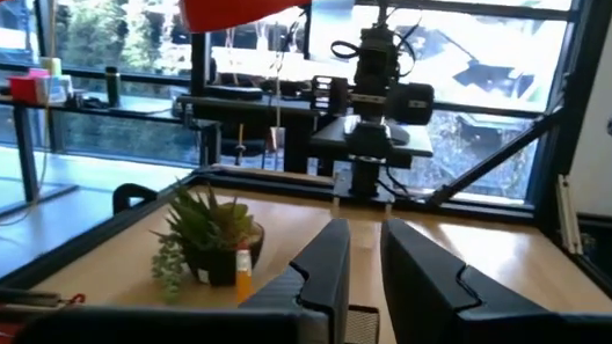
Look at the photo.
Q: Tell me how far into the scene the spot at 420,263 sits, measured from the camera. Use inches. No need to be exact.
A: approximately 3in
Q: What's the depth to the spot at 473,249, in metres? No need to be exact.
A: approximately 0.61m
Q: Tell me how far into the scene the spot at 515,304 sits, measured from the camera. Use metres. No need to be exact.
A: approximately 0.06m
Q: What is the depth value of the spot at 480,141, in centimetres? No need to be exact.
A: approximately 299cm
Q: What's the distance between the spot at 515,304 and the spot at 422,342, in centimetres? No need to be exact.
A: approximately 2cm
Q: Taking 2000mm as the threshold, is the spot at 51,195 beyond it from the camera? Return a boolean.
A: true
